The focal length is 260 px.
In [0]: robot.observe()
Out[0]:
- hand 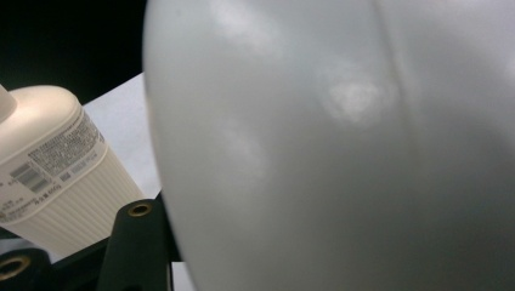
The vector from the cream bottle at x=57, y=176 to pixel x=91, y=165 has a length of 1.0in.
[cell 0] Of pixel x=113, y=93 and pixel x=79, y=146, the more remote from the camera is pixel x=113, y=93.
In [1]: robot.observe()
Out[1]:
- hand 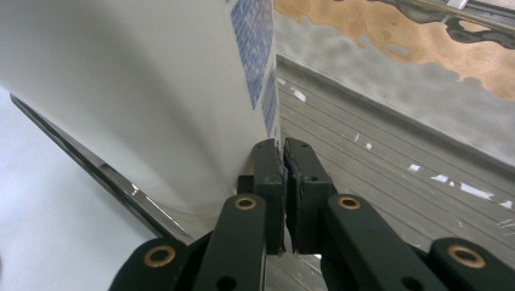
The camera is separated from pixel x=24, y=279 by 5.9in.
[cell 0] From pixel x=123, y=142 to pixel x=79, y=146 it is 7.9in.
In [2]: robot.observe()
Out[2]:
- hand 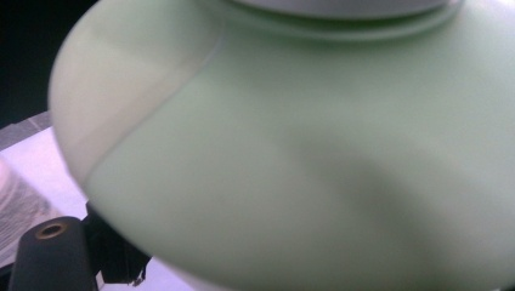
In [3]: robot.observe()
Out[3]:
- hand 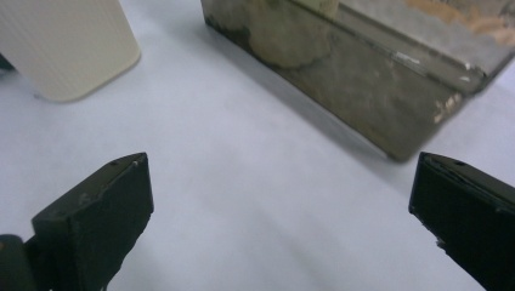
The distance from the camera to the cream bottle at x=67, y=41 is 8.1in.
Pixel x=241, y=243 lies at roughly 6.6in from the camera.
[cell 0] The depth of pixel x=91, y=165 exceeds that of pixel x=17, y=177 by 1.6in.
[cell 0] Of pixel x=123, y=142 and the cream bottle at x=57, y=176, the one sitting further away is pixel x=123, y=142.
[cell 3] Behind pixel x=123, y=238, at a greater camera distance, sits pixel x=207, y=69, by 7.4in.
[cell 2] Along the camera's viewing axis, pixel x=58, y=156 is 14.4in out.
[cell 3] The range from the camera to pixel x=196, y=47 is 11.0in.
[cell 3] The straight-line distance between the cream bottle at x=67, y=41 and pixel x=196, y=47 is 4.5in.
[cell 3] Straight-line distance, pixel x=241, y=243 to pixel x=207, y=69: 6.6in.
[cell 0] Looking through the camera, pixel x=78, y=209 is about 9.3in away.
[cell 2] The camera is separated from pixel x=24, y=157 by 14.2in.
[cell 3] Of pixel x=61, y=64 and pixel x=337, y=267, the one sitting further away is pixel x=61, y=64.
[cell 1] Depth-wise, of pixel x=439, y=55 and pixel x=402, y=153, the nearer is pixel x=439, y=55.
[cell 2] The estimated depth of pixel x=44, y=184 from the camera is 13.2in.
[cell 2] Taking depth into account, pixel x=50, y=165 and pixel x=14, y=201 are 9.5in apart.
